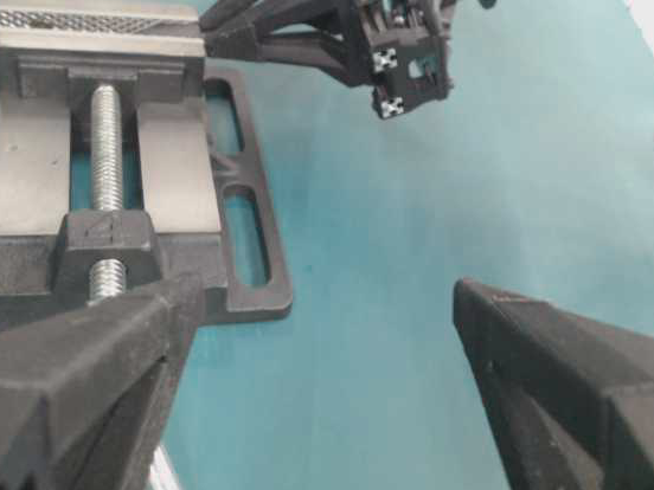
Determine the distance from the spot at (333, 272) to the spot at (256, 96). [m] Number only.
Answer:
0.14
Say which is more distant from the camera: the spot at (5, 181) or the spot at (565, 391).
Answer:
spot at (5, 181)
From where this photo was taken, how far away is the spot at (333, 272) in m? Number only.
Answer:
0.36
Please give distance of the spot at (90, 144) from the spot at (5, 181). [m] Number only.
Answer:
0.06
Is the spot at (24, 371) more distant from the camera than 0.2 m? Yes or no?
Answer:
No
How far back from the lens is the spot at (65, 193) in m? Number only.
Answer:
0.33
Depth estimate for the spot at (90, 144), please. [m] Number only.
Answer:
0.37
